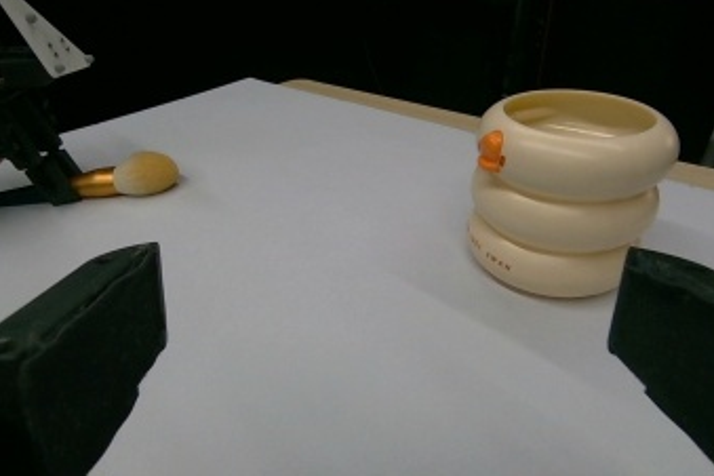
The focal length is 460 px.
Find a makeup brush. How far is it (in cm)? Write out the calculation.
Location: (144, 175)
Endpoints: (74, 177), (177, 172)
Size in the image = sqrt((177 - 74)**2 + (177 - 172)**2) = 103 px
Real size ~ 9.1 cm
Distance = focal length * real size / size in the image = 460 * 9.1 / 103 = 40.6 cm
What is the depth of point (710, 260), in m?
0.29
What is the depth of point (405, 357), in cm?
23.9
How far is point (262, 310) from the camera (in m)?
0.28
